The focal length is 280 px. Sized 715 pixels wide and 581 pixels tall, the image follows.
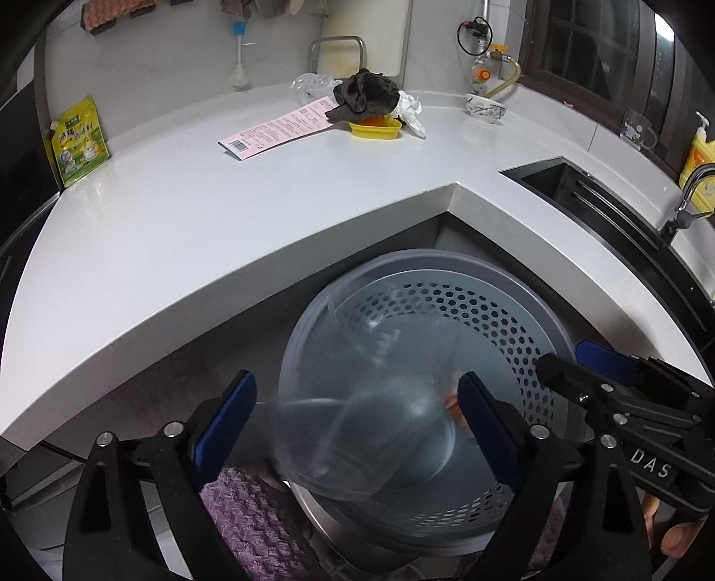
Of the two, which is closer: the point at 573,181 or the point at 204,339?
the point at 204,339

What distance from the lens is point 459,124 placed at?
0.447 meters

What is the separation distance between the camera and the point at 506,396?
0.912 feet

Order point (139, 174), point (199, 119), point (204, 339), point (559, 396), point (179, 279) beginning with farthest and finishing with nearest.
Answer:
point (199, 119)
point (139, 174)
point (559, 396)
point (204, 339)
point (179, 279)

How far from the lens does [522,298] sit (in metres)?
0.244

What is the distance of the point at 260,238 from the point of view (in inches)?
6.52

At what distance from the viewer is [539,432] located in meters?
0.064

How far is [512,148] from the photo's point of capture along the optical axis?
0.390 m

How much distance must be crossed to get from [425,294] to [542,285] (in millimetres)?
128

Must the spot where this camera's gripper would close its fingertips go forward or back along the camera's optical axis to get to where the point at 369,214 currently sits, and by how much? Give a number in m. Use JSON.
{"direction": "forward", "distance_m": 0.064}

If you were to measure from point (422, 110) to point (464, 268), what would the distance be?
0.458m

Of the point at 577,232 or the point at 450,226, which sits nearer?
the point at 577,232

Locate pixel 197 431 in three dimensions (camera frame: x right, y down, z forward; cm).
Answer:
(-4.9, 4.1, 6.7)

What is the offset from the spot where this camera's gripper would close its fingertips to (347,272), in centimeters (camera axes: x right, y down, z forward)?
(-0.8, -5.7, 10.6)

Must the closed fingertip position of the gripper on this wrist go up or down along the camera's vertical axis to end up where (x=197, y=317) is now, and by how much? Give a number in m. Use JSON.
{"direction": "up", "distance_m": 0.023}

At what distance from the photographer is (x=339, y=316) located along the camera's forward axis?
0.241m

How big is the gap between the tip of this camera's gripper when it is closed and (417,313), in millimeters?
189

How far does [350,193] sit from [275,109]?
0.420m

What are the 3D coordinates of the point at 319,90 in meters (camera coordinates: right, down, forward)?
(-0.057, -0.314, 0.324)

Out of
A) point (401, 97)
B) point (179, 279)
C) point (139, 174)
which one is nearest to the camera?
point (179, 279)

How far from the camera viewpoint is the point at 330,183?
0.714 ft

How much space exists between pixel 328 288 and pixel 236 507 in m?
0.306

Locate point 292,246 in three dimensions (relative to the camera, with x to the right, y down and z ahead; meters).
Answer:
(-0.040, -0.033, 0.167)

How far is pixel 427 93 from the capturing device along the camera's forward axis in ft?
1.705

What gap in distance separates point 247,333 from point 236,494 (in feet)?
0.847

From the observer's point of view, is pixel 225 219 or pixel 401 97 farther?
pixel 401 97

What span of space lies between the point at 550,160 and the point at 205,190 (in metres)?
0.596
